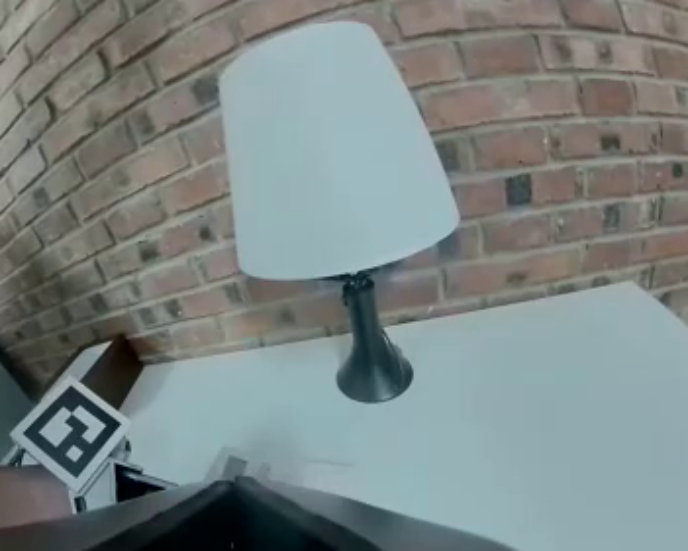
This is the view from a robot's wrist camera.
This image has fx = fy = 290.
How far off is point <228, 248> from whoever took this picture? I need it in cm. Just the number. 43.2
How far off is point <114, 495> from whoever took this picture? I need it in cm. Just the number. 11.6
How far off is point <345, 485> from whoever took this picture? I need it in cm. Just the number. 25.7
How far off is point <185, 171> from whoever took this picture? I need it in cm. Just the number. 38.1
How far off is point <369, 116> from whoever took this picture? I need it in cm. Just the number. 21.4
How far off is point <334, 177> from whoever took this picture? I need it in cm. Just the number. 21.0
